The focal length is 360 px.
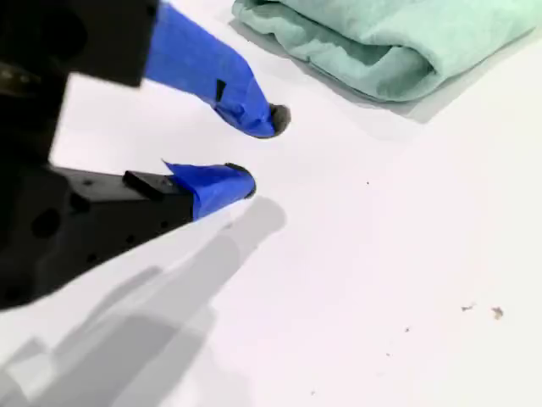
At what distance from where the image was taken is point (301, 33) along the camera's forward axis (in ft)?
0.806
